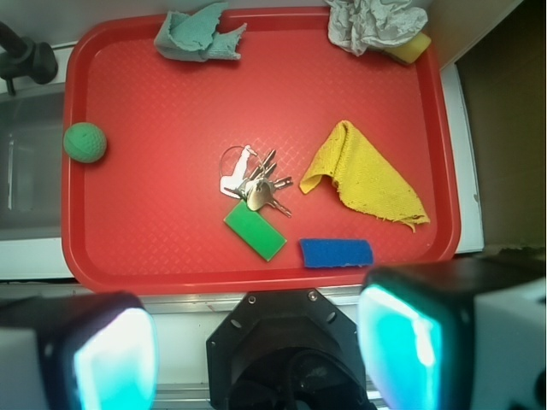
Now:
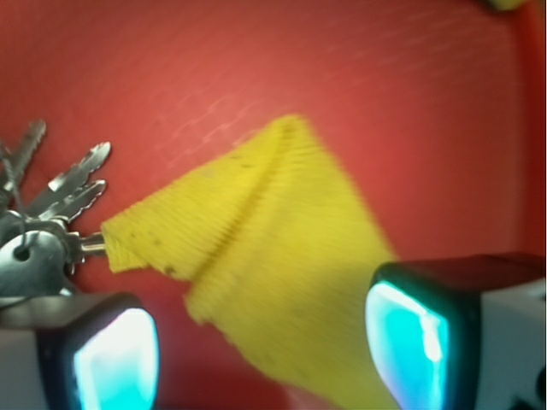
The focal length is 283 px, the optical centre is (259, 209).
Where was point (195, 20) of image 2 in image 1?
[292, 103]
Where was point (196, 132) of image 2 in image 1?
[302, 141]
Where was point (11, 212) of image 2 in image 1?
[246, 179]
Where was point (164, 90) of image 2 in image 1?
[288, 129]
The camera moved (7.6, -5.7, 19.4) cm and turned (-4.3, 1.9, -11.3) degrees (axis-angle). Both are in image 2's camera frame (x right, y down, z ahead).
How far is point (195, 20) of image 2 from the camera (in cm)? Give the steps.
Same point in image 1: (292, 103)
Lens distortion: too large to triangulate
Estimated depth ≈ 10.6 cm
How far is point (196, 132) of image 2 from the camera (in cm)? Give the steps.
Same point in image 1: (302, 141)
Lens distortion: small
With the camera's turn undone = (302, 141) rotated by (4.3, -1.9, 11.3) degrees = (308, 128)
Shift in x = 308 - 196 = 112 px
Pixels from centre = 308 - 259 = 49 px
Depth = (focal length × move right - pixels from centre × move ahead) / shift = (283 × 7.6 - 49 × 19.4) / 112 = (2150.8 - 950.6) / 112 = 1200.2 / 112 = 10.7 cm
